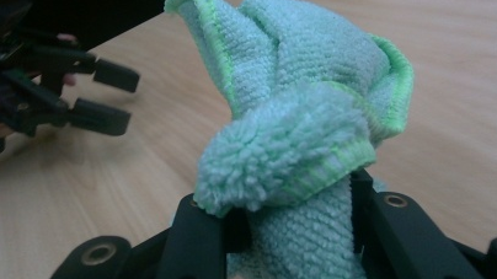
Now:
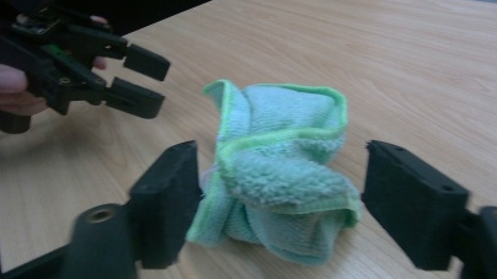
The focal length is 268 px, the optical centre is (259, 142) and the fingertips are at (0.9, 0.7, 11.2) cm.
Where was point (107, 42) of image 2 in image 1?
[75, 58]
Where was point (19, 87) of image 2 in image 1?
out of view
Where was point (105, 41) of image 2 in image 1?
[72, 58]
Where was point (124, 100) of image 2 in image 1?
[89, 120]
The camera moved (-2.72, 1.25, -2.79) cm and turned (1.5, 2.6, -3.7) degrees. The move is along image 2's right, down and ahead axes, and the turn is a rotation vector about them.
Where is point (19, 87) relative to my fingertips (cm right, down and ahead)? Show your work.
Match in image 1: out of view, so can't triangulate
Depth by eye ≈ 18.2 cm
Right of the camera ≈ -16.5 cm
Down from the camera ≈ -3.7 cm
From the fingertips = (right, down, depth) - fingertips = (-16.5, -3.7, 18.2) - (0.9, 0.7, 11.2) = (-17.4, -4.4, 7.0) cm
Between the fingers? no
